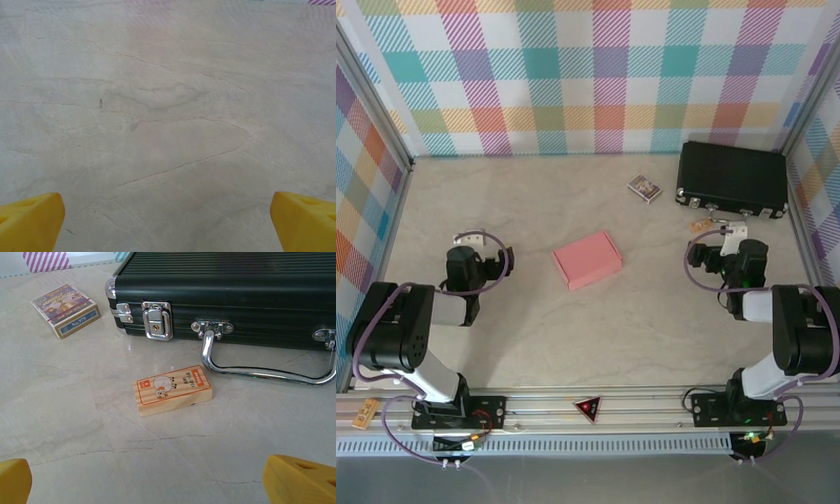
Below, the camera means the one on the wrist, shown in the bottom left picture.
Physically, the wooden block @ 173,391 is about 5.9 centimeters in length.
The distance between the lens and the black case @ 234,292 is 18.3 centimeters.
The scene depth at the card pack @ 65,310 is 28.6 centimeters.
The true width of the wooden block @ 173,391 is 3.1 centimeters.
Taking depth into account, the card pack @ 65,310 and the wooden block @ 173,391 are 18.2 centimeters apart.
